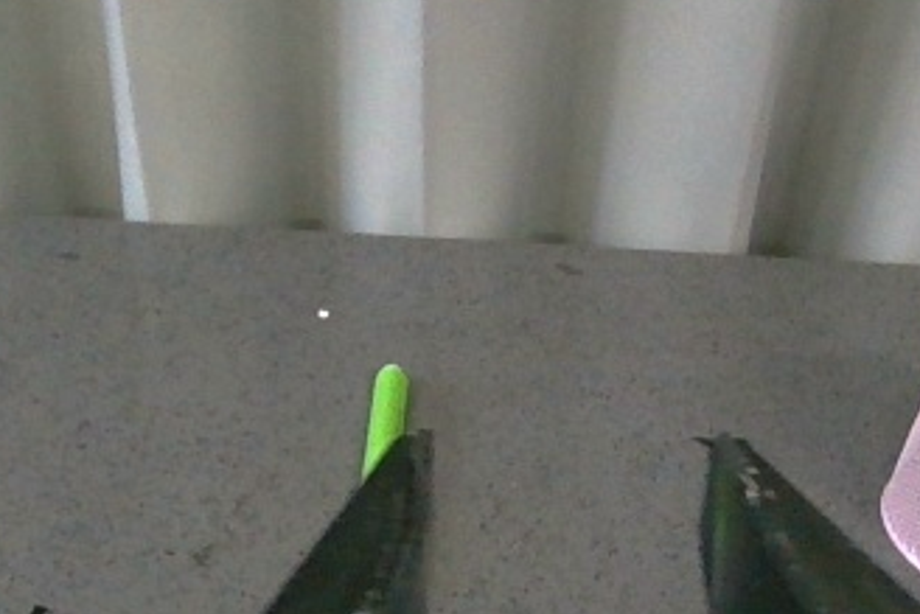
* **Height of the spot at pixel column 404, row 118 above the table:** 83 millimetres
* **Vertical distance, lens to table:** 337 millimetres
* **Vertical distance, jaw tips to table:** 267 millimetres
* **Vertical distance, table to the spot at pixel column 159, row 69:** 104 millimetres
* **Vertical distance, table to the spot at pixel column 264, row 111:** 69 millimetres
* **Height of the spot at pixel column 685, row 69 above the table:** 116 millimetres
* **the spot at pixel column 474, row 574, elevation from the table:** 0 millimetres
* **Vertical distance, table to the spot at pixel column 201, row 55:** 110 millimetres
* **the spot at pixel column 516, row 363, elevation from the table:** 0 millimetres
